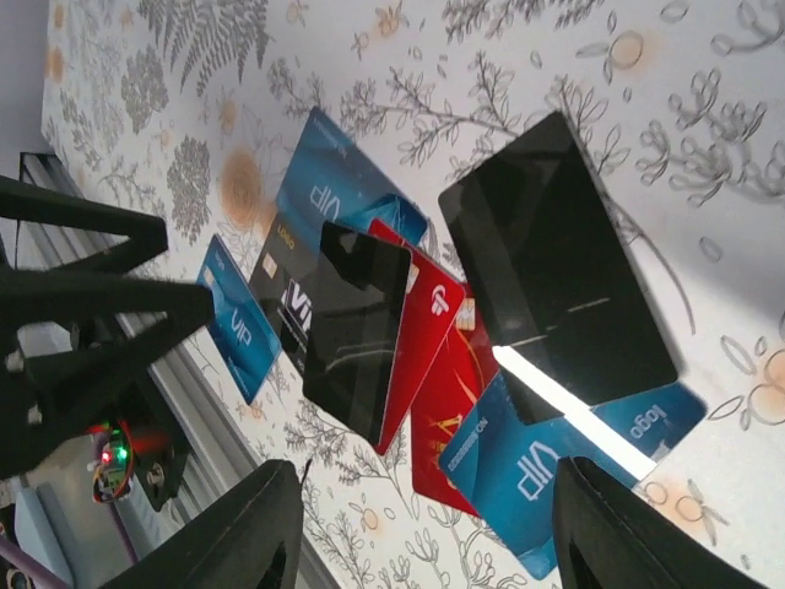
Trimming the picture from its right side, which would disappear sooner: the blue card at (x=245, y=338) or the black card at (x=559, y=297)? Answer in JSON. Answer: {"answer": "the black card"}
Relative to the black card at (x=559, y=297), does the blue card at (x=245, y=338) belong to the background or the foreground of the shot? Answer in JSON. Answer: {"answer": "the background"}
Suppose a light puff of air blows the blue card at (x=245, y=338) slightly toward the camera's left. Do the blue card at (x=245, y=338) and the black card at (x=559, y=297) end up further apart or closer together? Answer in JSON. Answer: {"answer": "further apart"}
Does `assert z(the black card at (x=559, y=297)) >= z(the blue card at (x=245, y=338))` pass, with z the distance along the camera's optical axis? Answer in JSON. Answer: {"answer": "no"}
